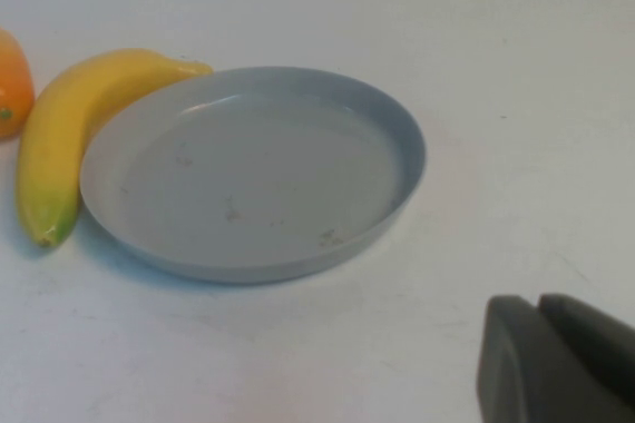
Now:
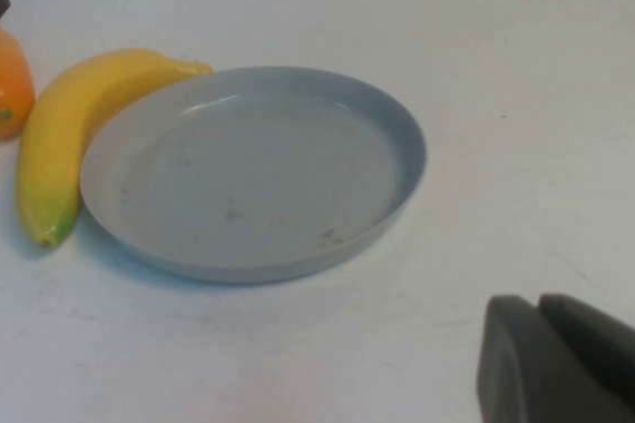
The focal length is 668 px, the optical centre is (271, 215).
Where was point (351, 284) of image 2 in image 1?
[351, 284]
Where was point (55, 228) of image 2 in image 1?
[54, 228]
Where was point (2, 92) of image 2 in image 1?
[2, 92]
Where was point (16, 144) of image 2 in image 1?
[15, 144]
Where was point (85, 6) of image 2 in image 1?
[84, 6]
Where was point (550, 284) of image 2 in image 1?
[550, 284]
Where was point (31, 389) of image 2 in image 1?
[31, 388]
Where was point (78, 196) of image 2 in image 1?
[78, 196]
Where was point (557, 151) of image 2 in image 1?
[556, 153]
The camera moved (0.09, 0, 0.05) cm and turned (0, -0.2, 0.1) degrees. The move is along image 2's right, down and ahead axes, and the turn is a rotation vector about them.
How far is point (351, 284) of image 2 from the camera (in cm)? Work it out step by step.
In image 1: (351, 284)
Lens distortion: small
Without the rotation = (351, 284) rotated by (0, 0.2, -0.1) degrees = (353, 284)
Parallax in x = 353 − 351 = 2 px, too small to triangulate
Depth by eye ≈ 30.7 cm
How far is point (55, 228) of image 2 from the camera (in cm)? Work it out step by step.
In image 1: (54, 228)
Lens distortion: small
Without the rotation = (54, 228) rotated by (0, 0.2, -0.1) degrees = (57, 228)
Parallax in x = 57 − 55 = 2 px, too small to triangulate
Depth by eye ≈ 32.5 cm
